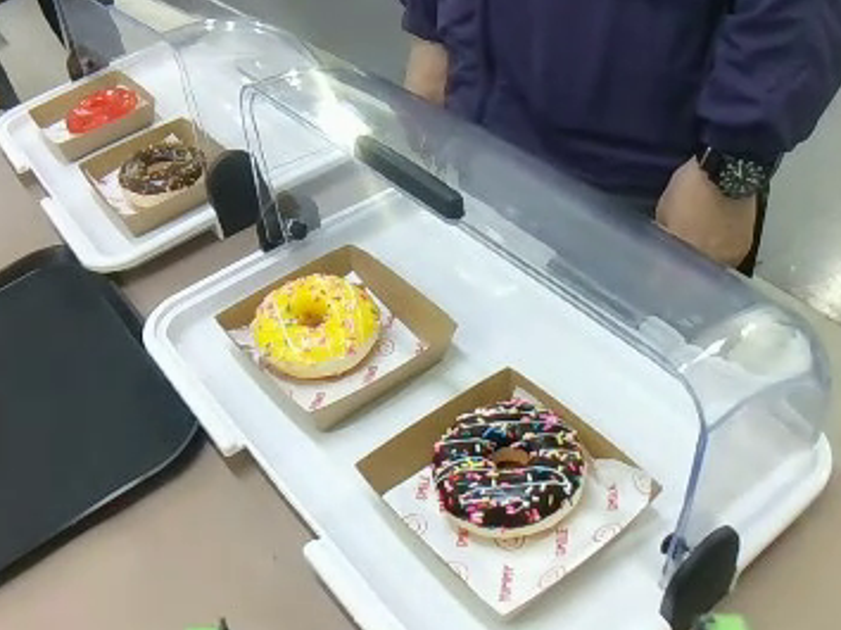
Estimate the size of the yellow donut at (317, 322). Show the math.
Real size ~ 9.3 cm
Edges: (253, 326), (378, 326)
Size in pixels = 378 - 253 = 125 px
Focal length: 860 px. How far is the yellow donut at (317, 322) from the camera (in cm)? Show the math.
Distance = focal length * real size / size in pixels = 860 * 9.3 / 125 = 64.0 cm
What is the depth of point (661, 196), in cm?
77.5
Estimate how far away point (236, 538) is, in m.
0.54
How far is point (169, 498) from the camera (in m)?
0.56
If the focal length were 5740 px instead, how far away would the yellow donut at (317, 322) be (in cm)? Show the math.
Distance = focal length * real size / size in pixels = 5740 * 9.3 / 125 = 427.1 cm
